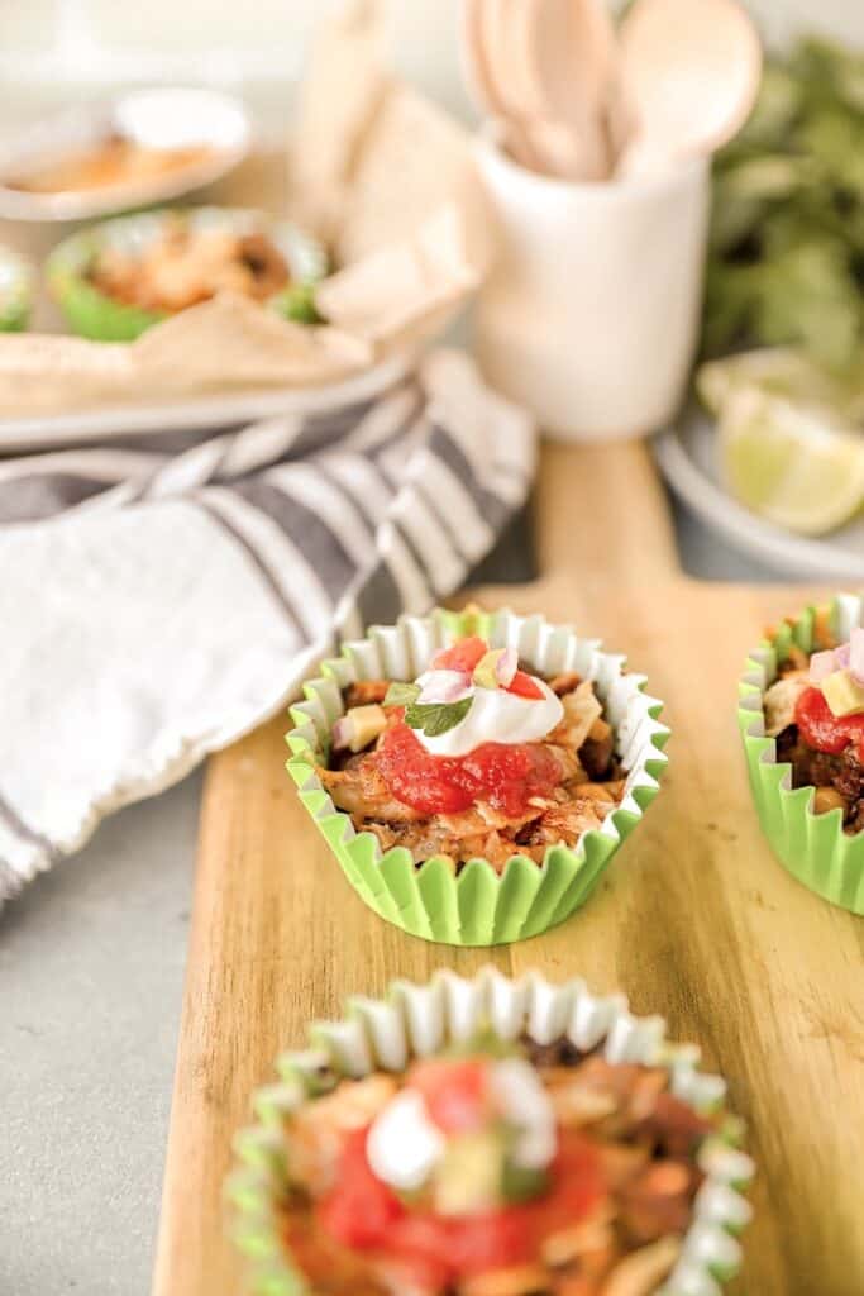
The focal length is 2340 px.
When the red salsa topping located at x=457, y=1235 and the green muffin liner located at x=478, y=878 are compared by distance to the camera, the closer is the red salsa topping.
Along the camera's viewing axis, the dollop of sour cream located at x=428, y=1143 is 13 inches out.
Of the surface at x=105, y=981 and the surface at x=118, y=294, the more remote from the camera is the surface at x=118, y=294.
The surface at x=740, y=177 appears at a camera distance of 22 inches.
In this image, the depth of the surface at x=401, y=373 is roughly 20 inches.
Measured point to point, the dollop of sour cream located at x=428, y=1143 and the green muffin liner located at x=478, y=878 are 3 inches apart.
